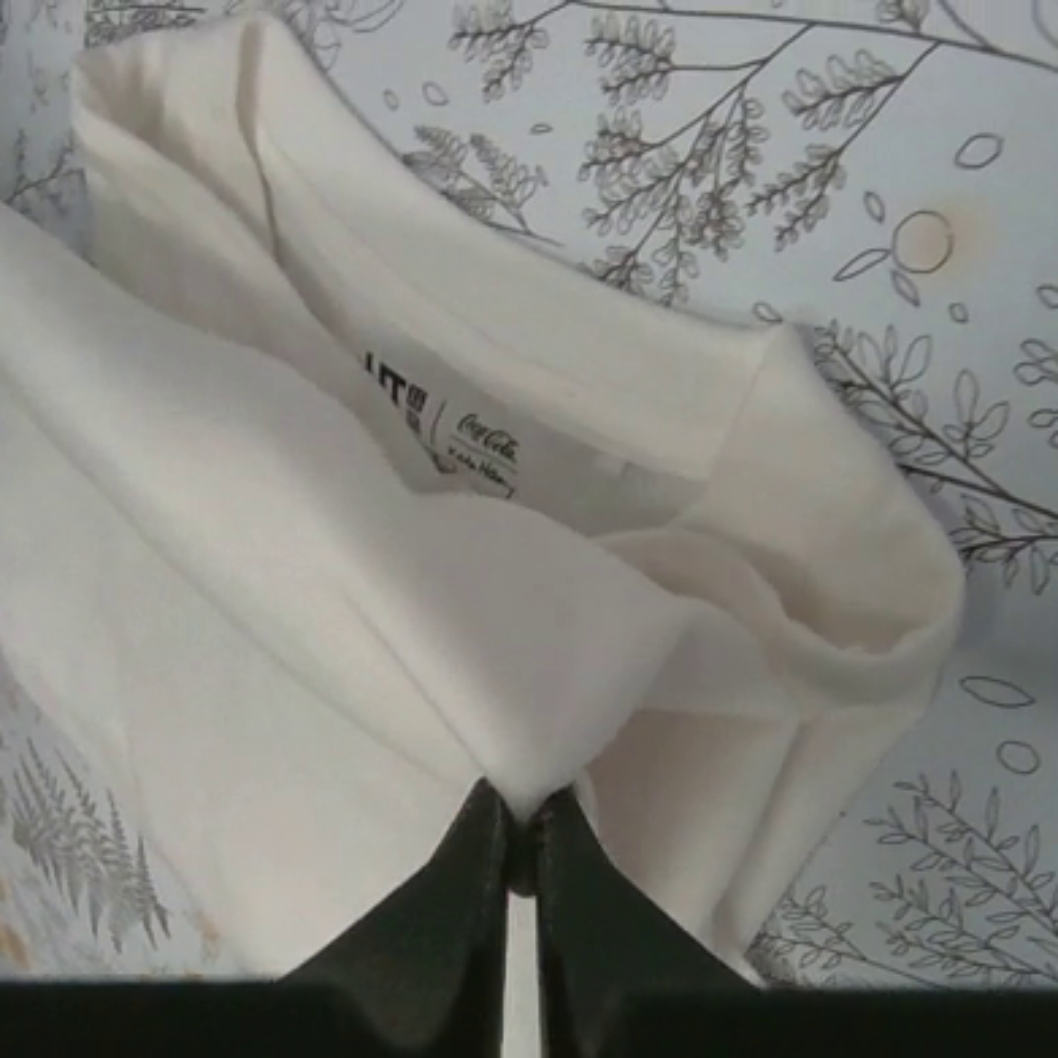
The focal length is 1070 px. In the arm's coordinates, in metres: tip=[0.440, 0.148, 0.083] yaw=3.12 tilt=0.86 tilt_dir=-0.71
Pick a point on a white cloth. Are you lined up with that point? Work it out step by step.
White cloth: at (399, 675)
Spot straight below the gripper: (688, 713)
Offset right in the picture: about -0.025 m
Offset up in the picture: about 0.012 m
Picture right, in the arm's axes = (cos(yaw), sin(yaw)) = (cos(3.12), sin(3.12)) = (-1.000, 0.022)
Picture up, in the arm's axes = (-sin(yaw), cos(yaw)) = (-0.022, -1.000)
Move = offset right * picture right + offset up * picture up = -0.025 * (-1.000, 0.022) + 0.012 * (-0.022, -1.000) = (0.025, -0.013) m
Goal = tip + move = (0.440, 0.148) + (0.025, -0.013) = (0.465, 0.135) m
Distance to move = sqrt(0.025^2 + (-0.013)^2) = 0.028 m
Lined up (within 0.02 m)? 0.028 >= 0.02, so no
